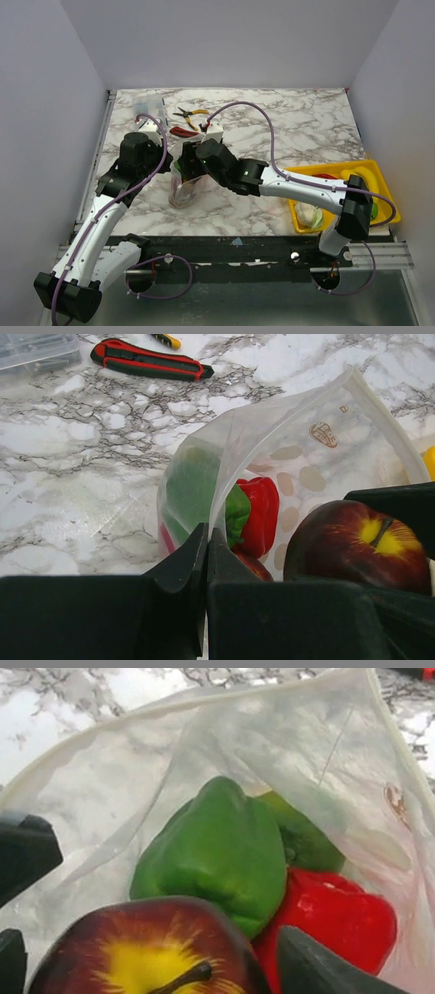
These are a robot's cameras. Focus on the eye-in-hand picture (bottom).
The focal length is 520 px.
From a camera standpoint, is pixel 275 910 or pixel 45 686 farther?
pixel 45 686

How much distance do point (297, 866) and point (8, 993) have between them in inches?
7.14

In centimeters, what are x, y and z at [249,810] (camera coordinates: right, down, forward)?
(1.6, -1.0, 26.7)

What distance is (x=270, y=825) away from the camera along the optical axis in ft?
0.871

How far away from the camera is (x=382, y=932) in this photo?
260 millimetres

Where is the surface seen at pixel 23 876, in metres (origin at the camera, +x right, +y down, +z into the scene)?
(-0.066, 0.015, 0.171)

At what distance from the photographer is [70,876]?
1.357 ft

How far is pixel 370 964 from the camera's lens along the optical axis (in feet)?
0.847

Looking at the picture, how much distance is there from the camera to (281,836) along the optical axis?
0.882 feet

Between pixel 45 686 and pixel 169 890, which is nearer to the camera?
pixel 169 890

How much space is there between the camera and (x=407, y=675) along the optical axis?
38.4cm

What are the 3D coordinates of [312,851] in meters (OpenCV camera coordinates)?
(0.050, 0.012, 0.282)

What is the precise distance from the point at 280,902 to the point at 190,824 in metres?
0.057

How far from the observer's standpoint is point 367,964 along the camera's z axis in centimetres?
25.7

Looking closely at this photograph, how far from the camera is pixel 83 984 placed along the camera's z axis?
0.400 feet

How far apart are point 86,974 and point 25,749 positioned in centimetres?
39.9

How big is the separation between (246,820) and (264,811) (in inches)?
0.65

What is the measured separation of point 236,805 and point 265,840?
2.2 cm

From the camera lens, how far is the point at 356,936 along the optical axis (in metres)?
0.255
